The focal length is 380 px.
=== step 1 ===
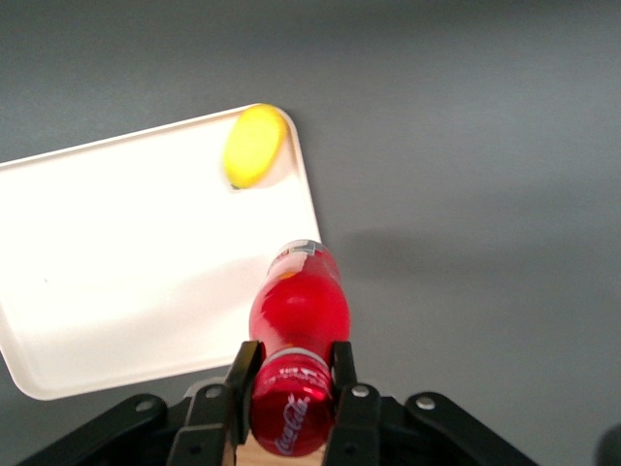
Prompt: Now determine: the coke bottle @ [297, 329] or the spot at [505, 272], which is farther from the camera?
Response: the spot at [505, 272]

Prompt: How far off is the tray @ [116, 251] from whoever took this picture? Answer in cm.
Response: 39.6 cm

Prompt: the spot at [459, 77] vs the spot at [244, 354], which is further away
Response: the spot at [459, 77]

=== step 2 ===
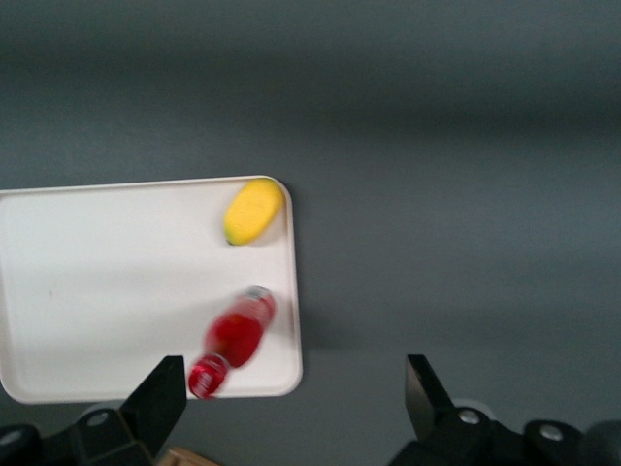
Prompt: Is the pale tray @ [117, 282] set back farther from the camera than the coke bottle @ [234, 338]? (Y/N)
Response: Y

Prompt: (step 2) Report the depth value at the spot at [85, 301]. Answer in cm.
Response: 46.0 cm

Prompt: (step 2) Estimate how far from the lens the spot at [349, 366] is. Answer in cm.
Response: 45.9 cm

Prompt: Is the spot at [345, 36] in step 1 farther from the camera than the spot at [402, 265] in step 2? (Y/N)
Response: N

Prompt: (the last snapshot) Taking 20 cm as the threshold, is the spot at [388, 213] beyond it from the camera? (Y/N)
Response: Y

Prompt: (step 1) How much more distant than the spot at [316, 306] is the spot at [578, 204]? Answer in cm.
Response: 22.8 cm

